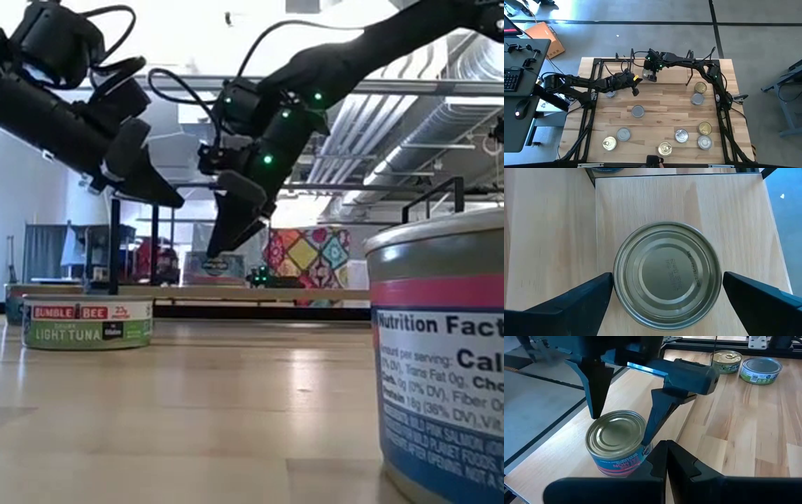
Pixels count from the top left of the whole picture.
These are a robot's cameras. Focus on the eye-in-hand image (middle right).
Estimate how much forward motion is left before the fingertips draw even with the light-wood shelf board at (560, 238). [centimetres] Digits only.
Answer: 8.9
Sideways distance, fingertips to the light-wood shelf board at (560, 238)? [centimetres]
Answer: 13.3 left
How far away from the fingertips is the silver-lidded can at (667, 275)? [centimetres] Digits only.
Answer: 0.3
